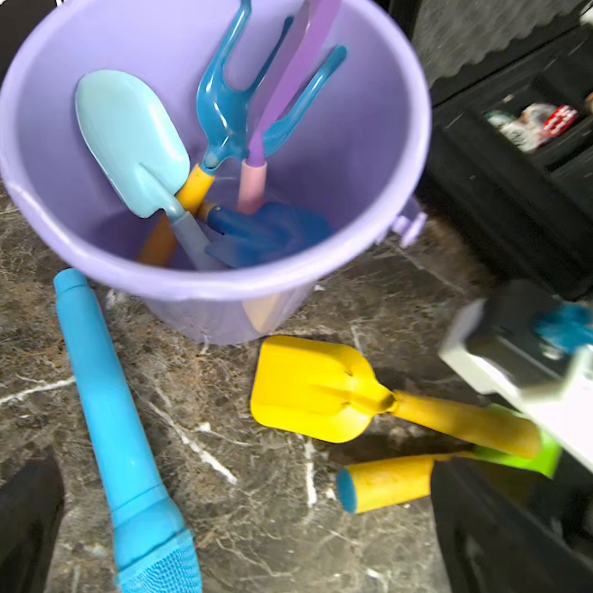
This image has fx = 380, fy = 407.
[request] Distance the end effector must still advance to draw level with the pink handle at (254, 174)?
[reply] 19.4 centimetres
[request] How far ahead along the tool axis is the purple bucket at (144, 24) from the TCP?
[reply] 21.5 centimetres
[request] how much do we shift the wrist sideways to center the fingers on the purple bucket at (144, 24)
[reply] Left by 6.2 centimetres
[request] The pink handle at (254, 174) sideways from the fingers: how far?
[reply] Right by 0.8 centimetres
[request] Which direction along the image's vertical axis must the gripper shift to point at the pink handle at (254, 174)?
[reply] Up
